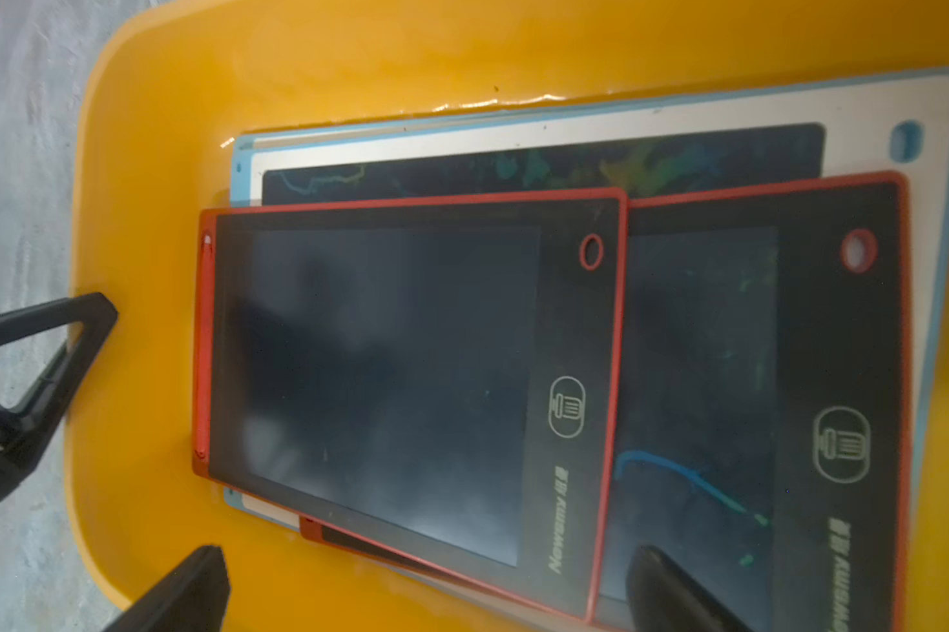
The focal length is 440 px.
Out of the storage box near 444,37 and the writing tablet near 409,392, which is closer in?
the storage box
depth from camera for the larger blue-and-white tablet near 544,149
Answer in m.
0.158 metres
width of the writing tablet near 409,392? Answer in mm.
143 millimetres
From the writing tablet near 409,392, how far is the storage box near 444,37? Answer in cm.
12.5 centimetres
